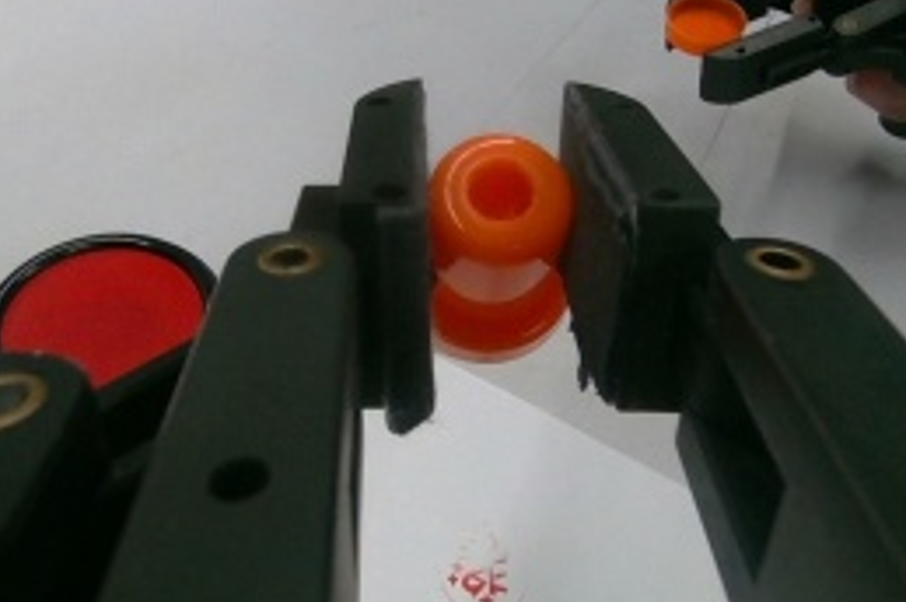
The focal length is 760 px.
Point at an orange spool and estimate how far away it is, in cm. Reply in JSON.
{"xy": [498, 183], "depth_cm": 9.9}
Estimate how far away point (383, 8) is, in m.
0.396
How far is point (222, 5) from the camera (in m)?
0.373
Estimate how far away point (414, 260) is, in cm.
7.8
